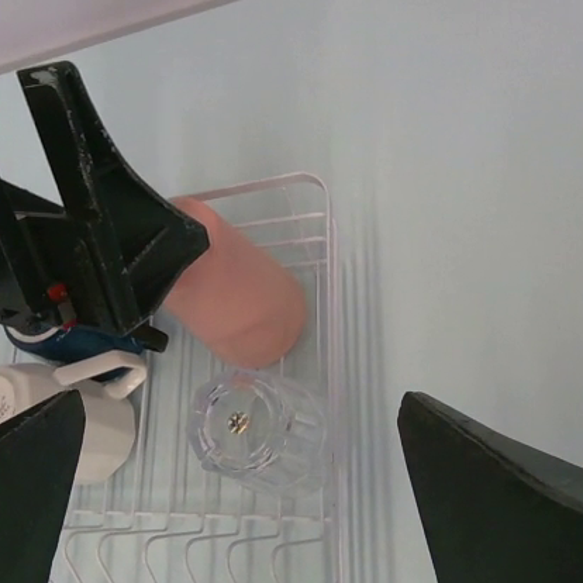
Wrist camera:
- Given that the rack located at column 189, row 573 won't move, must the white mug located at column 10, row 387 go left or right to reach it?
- Right.
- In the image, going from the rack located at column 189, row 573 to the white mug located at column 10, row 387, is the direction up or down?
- Up.
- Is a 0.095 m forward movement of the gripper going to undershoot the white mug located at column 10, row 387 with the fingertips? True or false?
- True.
